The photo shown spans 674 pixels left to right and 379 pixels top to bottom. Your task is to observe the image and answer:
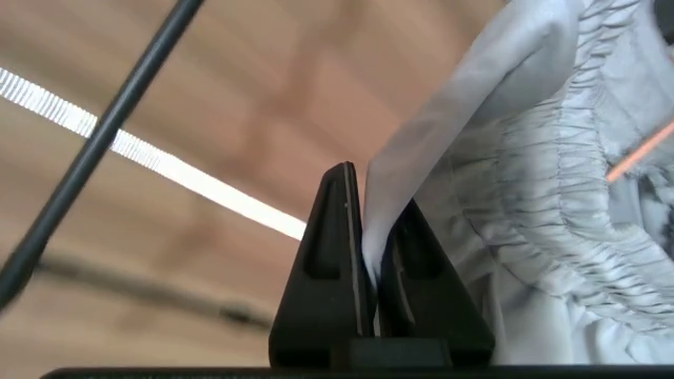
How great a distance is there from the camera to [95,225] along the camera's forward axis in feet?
2.457

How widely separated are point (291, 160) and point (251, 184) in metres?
0.115

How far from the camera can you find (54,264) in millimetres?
753

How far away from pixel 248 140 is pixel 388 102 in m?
0.370

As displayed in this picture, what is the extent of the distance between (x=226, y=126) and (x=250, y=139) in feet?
0.194

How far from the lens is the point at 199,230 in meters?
0.833

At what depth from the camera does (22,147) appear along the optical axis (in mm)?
650

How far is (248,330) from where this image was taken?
103.6 centimetres

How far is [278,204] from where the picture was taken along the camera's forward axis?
2.935 feet

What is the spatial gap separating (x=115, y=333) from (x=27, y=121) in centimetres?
55.2

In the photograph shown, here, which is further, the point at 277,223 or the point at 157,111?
the point at 277,223

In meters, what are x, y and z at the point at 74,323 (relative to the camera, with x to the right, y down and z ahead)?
(-0.625, 0.327, 0.823)

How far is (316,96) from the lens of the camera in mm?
809

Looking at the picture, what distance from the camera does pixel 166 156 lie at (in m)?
0.746

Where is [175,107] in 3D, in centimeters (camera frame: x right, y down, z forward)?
(-32.4, -17.0, 70.6)

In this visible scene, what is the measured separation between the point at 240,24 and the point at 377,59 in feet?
1.063

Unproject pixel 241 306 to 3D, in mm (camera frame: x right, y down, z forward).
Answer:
(-261, 340, 988)

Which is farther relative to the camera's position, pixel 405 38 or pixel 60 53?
pixel 405 38

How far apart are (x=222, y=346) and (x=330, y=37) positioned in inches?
36.09

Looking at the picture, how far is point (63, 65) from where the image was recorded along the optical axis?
61.6 cm

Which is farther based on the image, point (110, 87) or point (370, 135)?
point (370, 135)
